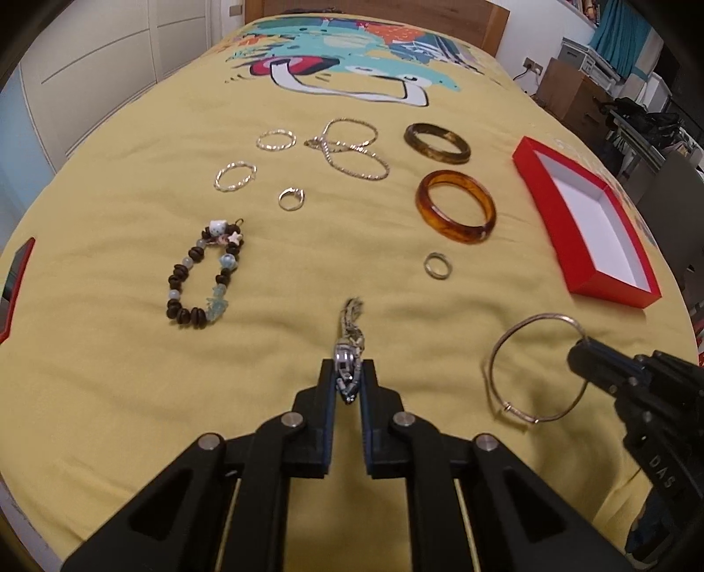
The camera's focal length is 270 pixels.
### I need to know which of the yellow bedspread near (308, 247) and the red box near (550, 211) is farther from the camera. Reply in plain English.
From the camera's viewpoint, the farther of the yellow bedspread near (308, 247) and the red box near (550, 211) is the red box.

### Let me know the depth of the spot at (470, 334). Reply in plain English.
The spot at (470, 334) lies at roughly 0.162 m from the camera.

### Distance of the spot at (485, 158) from the lens? Reply in plain English.
The camera sees the spot at (485, 158) at a depth of 0.259 m.

### Estimate the depth separation of the spot at (278, 105) relative to the spot at (133, 408). Reply in plain English.
Along the optical axis, the spot at (278, 105) is offset behind the spot at (133, 408) by 0.161 m.

